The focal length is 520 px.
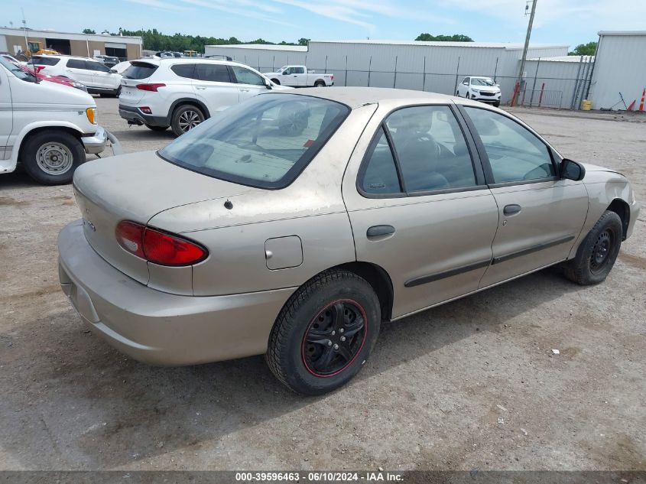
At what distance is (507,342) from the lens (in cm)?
363

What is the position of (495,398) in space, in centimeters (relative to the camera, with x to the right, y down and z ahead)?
(100, 91, 299)

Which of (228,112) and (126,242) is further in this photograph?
(228,112)

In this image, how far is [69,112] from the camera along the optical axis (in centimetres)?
693

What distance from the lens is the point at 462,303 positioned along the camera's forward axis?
420 cm

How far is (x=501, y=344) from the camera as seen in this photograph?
3.60 metres

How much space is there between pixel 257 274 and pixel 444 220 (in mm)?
1294

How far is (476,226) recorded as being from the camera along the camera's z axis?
10.8 feet

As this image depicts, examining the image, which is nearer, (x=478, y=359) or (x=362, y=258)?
(x=362, y=258)

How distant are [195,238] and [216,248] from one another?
0.34 feet

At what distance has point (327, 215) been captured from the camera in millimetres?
2621

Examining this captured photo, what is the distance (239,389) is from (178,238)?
1092 mm

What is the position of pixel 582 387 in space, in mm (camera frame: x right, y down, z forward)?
(1579, 885, 3141)

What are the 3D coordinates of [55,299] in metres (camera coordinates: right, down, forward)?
(-2.00, 0.43, 3.85)

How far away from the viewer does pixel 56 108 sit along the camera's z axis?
22.4 ft

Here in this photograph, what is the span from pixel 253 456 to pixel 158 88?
9.93m

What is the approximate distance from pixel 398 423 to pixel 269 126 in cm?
191

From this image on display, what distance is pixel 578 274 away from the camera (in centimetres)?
452

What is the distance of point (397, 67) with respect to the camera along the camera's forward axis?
127ft

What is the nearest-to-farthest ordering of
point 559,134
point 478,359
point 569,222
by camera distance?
point 478,359
point 569,222
point 559,134

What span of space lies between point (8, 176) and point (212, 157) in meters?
6.08

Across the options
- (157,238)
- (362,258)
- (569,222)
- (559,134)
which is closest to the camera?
(157,238)

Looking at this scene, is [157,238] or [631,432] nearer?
[157,238]
